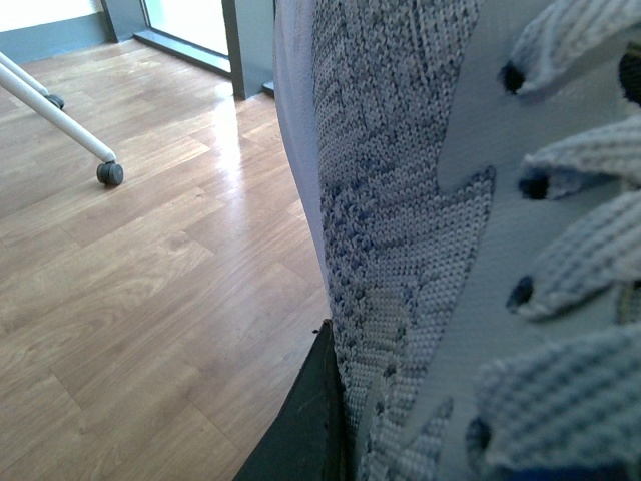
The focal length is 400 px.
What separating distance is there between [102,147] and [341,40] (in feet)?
3.511

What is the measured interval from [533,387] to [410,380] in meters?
0.019

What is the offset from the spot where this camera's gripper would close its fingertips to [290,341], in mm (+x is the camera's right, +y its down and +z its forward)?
(-58, 138, 569)

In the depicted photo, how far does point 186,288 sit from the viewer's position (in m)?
0.752

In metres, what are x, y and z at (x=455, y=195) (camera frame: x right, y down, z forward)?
(0.022, -0.008, 0.065)

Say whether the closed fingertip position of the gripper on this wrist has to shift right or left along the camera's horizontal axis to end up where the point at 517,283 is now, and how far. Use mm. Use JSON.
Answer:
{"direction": "right", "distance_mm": 20}

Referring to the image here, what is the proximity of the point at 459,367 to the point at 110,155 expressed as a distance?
110.9 centimetres

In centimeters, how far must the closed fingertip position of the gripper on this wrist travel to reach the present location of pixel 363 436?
3.5

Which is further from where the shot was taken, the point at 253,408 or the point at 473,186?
the point at 253,408

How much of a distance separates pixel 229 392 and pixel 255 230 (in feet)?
1.237

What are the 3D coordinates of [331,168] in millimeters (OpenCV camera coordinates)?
(2, -16, 82)

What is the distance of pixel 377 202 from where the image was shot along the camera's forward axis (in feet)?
0.241

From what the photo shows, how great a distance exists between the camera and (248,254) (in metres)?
0.826

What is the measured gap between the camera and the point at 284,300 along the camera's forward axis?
737 millimetres

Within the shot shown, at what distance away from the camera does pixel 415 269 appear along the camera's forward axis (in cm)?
6.9

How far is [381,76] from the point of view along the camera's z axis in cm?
7.1

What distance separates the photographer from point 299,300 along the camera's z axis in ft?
2.423

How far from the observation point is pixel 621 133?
0.053 m

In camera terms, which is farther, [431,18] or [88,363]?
[88,363]

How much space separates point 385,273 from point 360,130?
2.7 cm

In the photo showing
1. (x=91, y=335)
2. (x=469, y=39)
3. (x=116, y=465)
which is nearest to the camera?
(x=469, y=39)

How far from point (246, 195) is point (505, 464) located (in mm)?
953

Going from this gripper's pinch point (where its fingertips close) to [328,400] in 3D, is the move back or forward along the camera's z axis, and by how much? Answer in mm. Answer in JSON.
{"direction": "back", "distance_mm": 33}

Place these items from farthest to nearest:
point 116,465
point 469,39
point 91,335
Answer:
point 91,335
point 116,465
point 469,39

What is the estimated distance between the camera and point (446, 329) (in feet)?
0.208

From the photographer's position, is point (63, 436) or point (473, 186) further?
point (63, 436)

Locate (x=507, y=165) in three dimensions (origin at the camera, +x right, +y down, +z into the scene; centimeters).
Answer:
(2.9, -1.2, 6.1)
